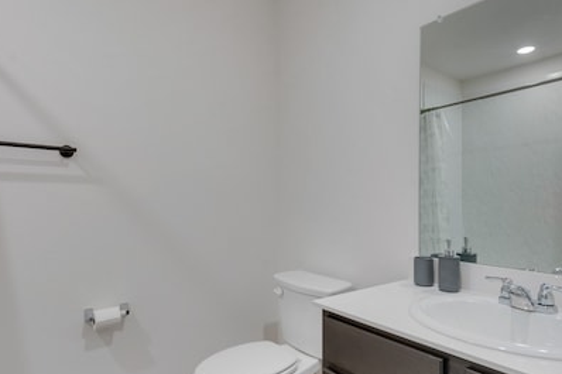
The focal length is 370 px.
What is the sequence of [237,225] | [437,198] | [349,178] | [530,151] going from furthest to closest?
[237,225]
[349,178]
[437,198]
[530,151]

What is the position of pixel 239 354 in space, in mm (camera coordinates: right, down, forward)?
(-184, 755, 1640)

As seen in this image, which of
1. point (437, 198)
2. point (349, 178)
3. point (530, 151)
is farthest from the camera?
point (349, 178)

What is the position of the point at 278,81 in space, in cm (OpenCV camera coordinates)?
(-1, -69, 242)

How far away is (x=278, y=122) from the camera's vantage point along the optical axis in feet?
7.92

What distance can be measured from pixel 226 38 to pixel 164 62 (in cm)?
43

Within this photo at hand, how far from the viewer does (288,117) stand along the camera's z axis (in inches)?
91.6

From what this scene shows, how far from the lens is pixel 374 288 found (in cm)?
140

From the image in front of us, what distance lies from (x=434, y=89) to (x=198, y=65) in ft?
4.17

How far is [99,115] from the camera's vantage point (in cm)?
181

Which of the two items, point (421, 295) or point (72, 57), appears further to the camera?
point (72, 57)

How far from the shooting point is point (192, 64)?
209cm

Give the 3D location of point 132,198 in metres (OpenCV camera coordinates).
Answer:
(-0.74, 0.06, 1.88)

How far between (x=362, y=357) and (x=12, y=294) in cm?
145

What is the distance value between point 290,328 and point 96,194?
1152 millimetres

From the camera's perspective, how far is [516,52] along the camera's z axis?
4.26 feet

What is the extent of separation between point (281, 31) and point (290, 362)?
1950mm

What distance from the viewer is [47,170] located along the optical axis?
1.68 m

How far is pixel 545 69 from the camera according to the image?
121 cm

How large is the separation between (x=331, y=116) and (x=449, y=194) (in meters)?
0.79

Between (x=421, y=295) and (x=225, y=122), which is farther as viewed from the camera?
(x=225, y=122)

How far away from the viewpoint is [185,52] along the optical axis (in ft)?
6.78

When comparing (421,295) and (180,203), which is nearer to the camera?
(421,295)
